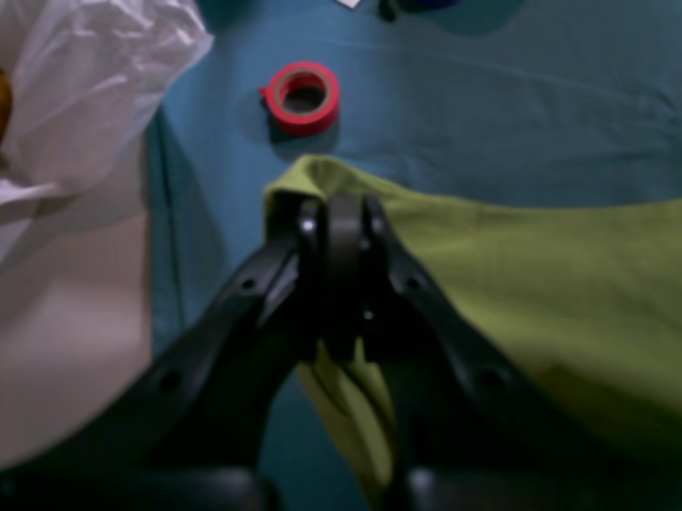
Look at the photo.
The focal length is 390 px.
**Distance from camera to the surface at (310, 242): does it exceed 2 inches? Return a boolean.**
true

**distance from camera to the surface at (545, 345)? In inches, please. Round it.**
The surface at (545, 345) has a depth from the camera of 7 inches.

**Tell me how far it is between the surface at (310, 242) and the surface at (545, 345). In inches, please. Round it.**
The distance from the surface at (310, 242) to the surface at (545, 345) is 6 inches.

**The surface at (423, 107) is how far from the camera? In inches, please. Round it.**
In camera coordinates, the surface at (423, 107) has a depth of 10 inches.

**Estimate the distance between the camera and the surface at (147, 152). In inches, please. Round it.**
The surface at (147, 152) appears at a camera distance of 10 inches.

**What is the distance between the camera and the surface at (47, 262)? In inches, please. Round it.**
The picture puts the surface at (47, 262) at a depth of 9 inches.

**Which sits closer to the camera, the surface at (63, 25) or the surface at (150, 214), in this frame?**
From the camera's viewpoint, the closer of the surface at (63, 25) and the surface at (150, 214) is the surface at (63, 25).

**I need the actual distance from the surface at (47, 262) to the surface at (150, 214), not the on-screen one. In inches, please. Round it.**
Going straight from the surface at (47, 262) to the surface at (150, 214) covers 3 inches.

